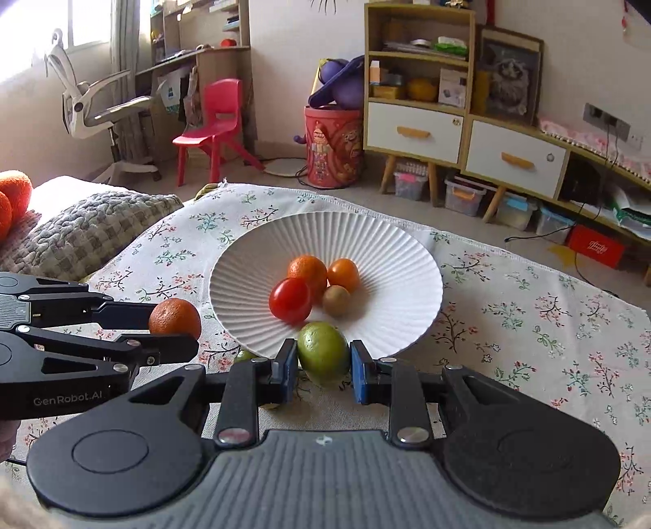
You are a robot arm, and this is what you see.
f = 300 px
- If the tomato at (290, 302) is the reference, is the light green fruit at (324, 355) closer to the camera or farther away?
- closer
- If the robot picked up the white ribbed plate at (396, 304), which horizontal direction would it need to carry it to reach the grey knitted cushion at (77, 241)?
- left
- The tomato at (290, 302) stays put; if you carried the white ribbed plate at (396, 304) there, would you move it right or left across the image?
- left
